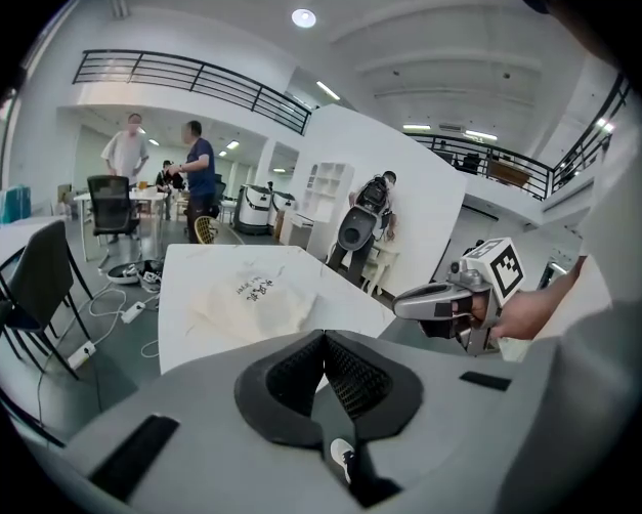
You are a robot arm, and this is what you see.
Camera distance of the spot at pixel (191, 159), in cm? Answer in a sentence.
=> In camera coordinates, the spot at pixel (191, 159) has a depth of 120 centimeters.
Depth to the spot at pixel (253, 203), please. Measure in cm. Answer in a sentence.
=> The spot at pixel (253, 203) has a depth from the camera of 311 centimeters.
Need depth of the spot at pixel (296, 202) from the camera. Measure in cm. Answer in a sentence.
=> The distance between the lens and the spot at pixel (296, 202) is 383 centimeters.
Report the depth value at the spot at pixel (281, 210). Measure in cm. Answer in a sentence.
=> The depth of the spot at pixel (281, 210) is 340 centimeters.
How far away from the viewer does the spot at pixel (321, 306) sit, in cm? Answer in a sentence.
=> The image puts the spot at pixel (321, 306) at a depth of 51 centimeters.
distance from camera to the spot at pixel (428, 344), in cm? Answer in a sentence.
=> In camera coordinates, the spot at pixel (428, 344) has a depth of 153 centimeters.
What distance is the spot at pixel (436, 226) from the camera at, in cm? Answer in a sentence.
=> From where the picture was taken, the spot at pixel (436, 226) is about 187 centimeters away.
